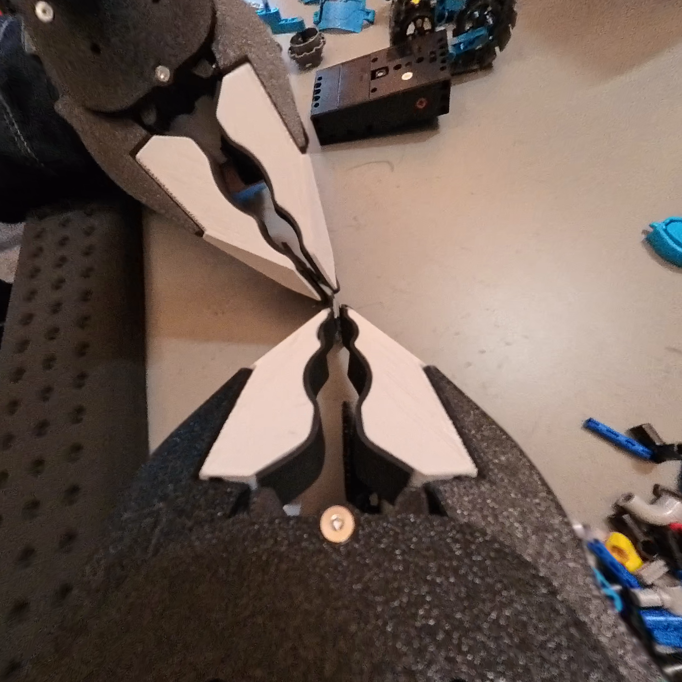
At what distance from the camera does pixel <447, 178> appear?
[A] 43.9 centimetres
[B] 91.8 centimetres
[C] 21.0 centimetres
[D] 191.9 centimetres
C
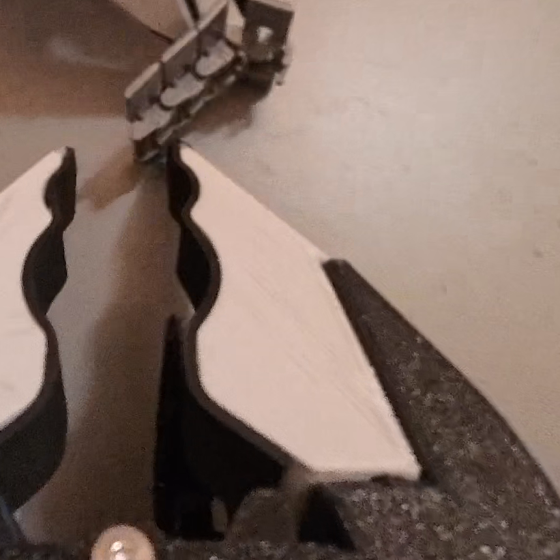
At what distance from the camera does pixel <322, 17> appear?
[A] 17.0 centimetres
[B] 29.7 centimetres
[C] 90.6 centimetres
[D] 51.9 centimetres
A
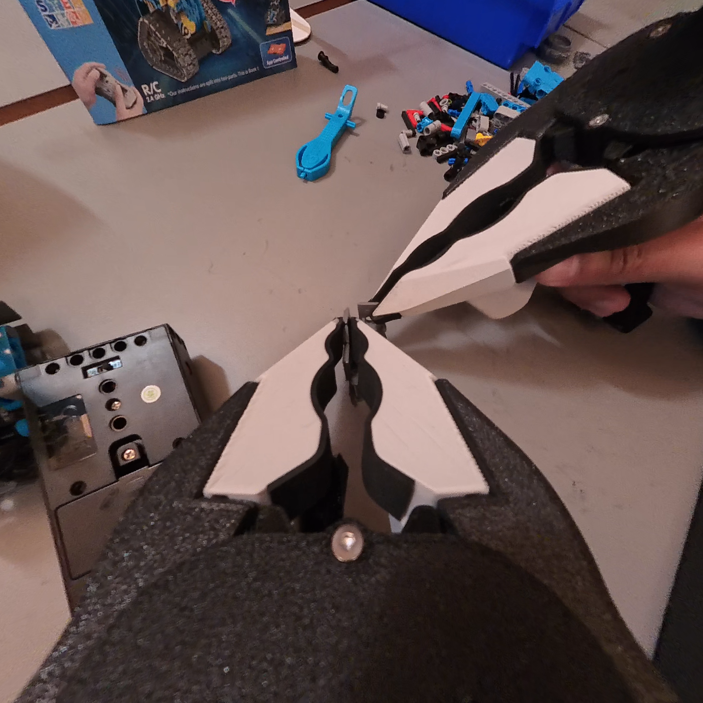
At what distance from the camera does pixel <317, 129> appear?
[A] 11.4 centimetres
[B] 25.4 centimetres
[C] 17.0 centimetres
B
